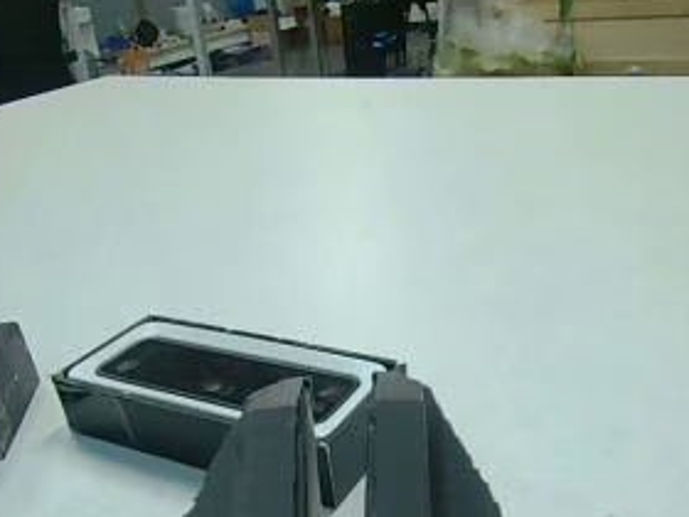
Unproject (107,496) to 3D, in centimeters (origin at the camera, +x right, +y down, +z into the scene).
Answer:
(-7.0, 6.9, 20.6)

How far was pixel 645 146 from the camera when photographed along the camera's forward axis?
19.08 inches

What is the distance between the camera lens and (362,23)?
4.062 meters

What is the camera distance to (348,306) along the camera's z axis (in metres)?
0.312

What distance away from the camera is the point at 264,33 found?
172.23 inches

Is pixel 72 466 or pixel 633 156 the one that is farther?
pixel 633 156

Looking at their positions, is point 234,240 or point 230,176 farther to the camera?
point 230,176

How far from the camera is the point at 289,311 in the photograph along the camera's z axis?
312 mm

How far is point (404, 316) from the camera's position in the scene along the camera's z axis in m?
0.298

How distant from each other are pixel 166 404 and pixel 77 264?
8.19 inches

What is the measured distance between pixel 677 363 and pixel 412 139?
0.351 metres

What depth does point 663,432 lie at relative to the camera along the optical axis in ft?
0.684

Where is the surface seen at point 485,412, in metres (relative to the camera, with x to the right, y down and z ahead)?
(0.045, 0.048, 0.227)

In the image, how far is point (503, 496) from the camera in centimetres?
18.9

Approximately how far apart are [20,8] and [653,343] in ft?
5.230

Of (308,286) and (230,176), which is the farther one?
(230,176)

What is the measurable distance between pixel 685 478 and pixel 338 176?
34.3cm

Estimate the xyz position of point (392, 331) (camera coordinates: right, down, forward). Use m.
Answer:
(0.019, 0.028, 0.287)

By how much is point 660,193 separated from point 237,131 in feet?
1.238

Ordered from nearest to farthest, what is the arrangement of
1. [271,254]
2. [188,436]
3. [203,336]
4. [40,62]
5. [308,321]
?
1. [188,436]
2. [203,336]
3. [308,321]
4. [271,254]
5. [40,62]

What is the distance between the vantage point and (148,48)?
4146mm

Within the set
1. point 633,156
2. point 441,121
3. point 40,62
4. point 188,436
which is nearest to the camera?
point 188,436

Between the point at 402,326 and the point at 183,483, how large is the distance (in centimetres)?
11.4
